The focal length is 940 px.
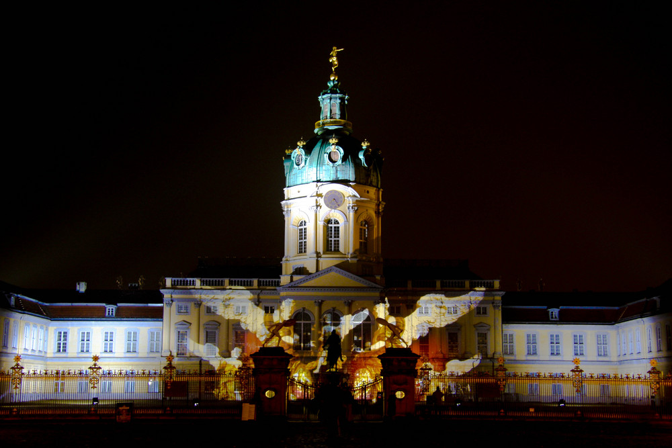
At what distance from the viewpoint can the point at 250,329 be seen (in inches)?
2945

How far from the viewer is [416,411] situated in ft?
127

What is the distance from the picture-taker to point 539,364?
77500 mm

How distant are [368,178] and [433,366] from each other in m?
15.7

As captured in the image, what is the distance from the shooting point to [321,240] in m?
73.8

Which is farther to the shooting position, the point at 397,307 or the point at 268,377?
the point at 397,307

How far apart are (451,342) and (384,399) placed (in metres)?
37.4

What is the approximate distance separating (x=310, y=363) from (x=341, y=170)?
15350 millimetres

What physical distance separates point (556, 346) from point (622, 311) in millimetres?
6142

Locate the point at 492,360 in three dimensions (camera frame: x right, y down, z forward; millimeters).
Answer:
(12412, 10837, 75062)

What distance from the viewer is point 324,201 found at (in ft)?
242

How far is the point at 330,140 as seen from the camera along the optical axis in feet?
244

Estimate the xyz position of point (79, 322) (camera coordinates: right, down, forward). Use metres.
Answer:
(-21.20, 8.17, 78.12)

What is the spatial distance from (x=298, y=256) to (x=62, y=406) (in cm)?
2745

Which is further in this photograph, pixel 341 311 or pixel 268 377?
pixel 341 311

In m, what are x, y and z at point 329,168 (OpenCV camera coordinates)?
(-0.50, -4.38, 74.25)

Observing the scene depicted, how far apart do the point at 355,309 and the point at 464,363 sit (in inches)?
404

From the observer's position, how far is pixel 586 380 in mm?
42781

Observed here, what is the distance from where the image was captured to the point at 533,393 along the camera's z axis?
73.4 meters

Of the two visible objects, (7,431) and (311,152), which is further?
(311,152)

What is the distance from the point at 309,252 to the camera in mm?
74062
